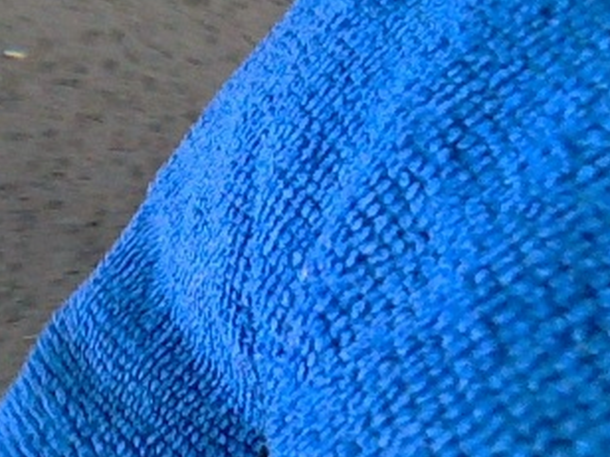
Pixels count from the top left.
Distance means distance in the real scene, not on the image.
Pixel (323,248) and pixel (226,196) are 2.4 centimetres apart.
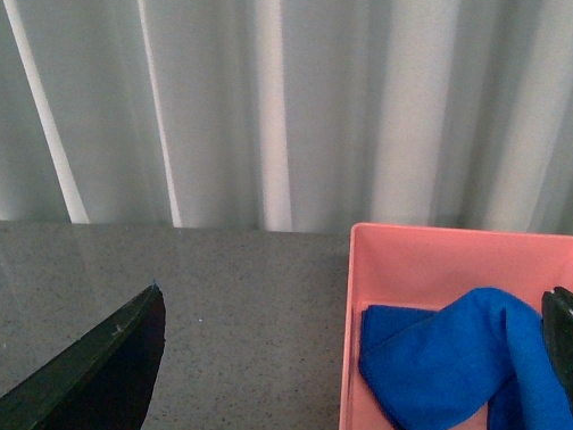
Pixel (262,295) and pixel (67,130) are 34.8 centimetres apart.
